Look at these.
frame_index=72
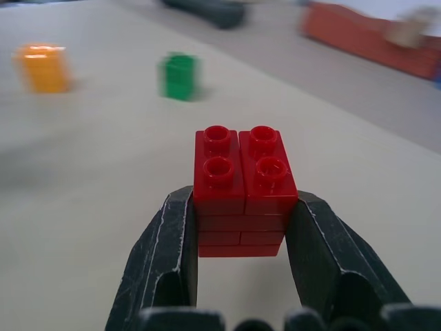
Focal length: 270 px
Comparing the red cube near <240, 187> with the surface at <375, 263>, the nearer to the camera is the surface at <375, 263>.
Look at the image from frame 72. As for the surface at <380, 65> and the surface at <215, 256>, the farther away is the surface at <380, 65>.
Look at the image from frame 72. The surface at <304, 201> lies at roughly 78 mm from the camera.
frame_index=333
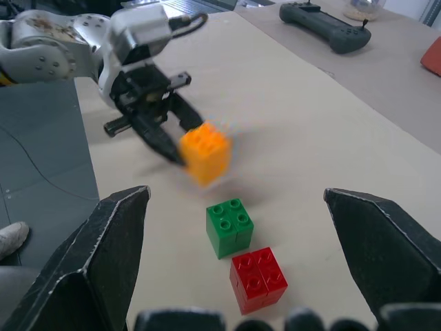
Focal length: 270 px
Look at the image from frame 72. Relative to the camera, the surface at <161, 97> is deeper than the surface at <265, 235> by 202 mm.
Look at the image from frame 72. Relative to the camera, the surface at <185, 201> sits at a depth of 79 mm.
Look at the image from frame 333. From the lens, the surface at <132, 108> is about 259 mm away.
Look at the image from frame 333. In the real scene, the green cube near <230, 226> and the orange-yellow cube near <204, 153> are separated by 62 mm, point to point.
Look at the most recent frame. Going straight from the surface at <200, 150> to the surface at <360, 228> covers 157 mm.
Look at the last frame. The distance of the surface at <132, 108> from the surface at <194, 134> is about 73 mm.
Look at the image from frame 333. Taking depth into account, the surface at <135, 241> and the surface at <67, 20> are 299 mm apart.
